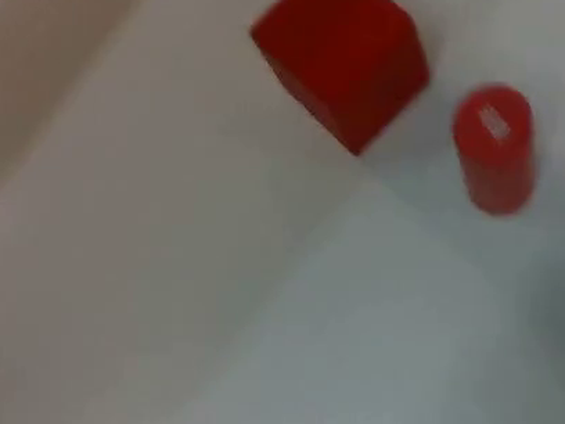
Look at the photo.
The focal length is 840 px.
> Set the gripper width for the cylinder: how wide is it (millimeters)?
27 mm
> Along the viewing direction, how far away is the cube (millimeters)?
322 mm
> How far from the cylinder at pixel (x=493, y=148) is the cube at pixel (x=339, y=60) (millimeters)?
73 mm
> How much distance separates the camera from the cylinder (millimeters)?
297 mm
